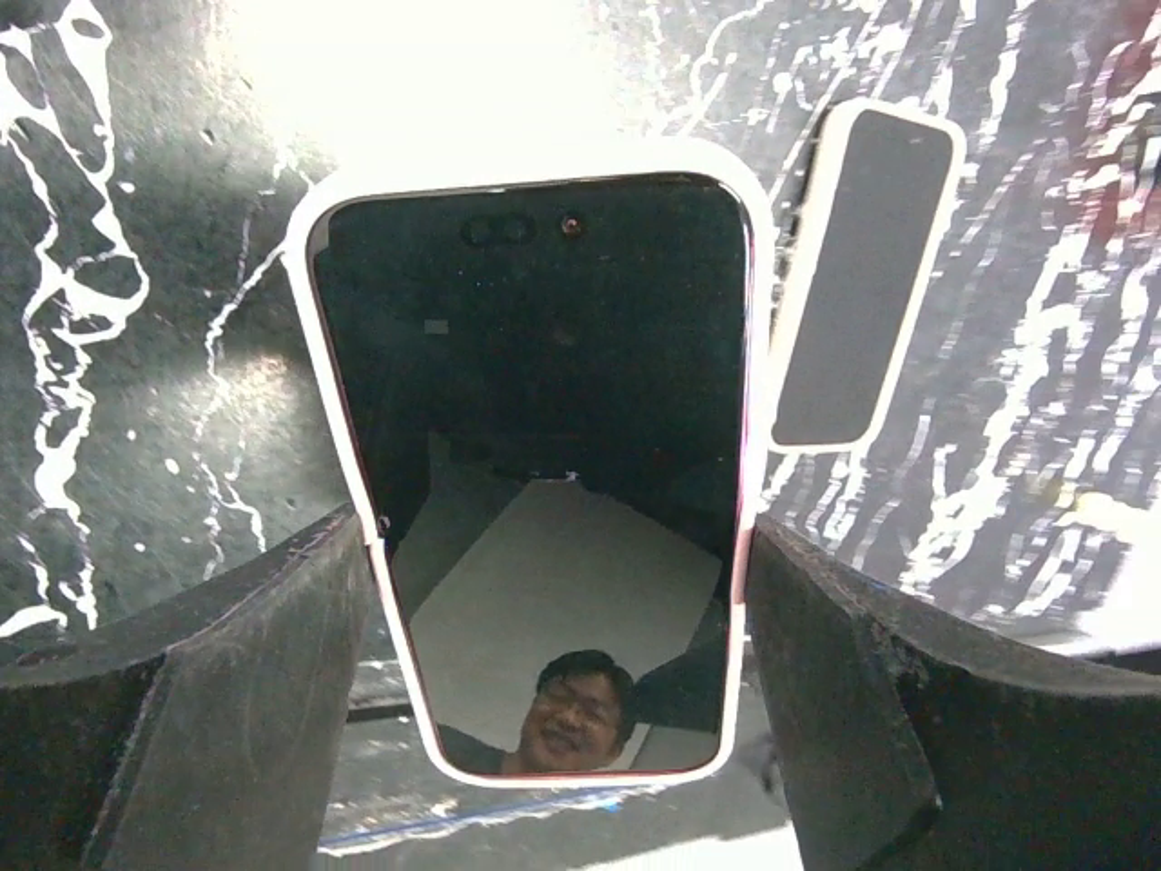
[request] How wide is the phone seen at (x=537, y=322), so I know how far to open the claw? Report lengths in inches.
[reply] Just about 3.1 inches.
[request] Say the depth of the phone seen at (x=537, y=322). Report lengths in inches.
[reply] The camera is 4.7 inches from the phone seen at (x=537, y=322).
